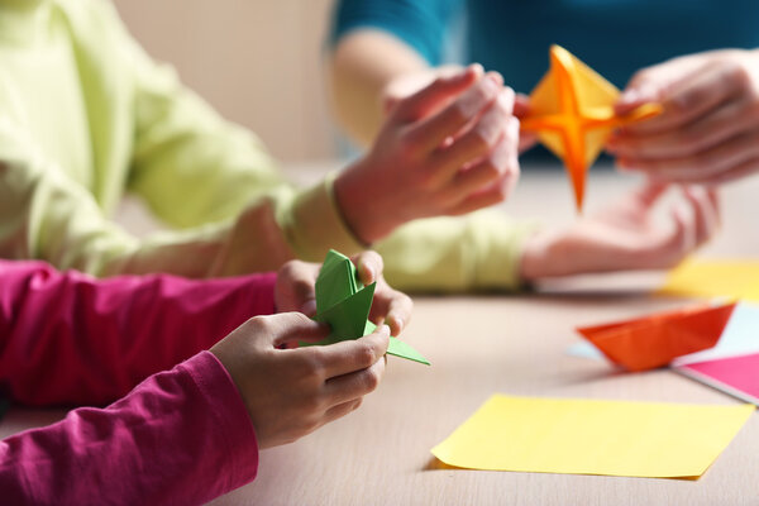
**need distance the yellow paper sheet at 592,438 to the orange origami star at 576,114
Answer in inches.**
~10.6 inches.

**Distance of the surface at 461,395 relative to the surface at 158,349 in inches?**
~7.9 inches.

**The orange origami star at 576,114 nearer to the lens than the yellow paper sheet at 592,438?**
No.

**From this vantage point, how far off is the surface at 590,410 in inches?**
~32.4 inches.

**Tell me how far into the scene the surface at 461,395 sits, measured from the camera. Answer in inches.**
~33.5 inches.

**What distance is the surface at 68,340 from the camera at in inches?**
~33.5 inches.

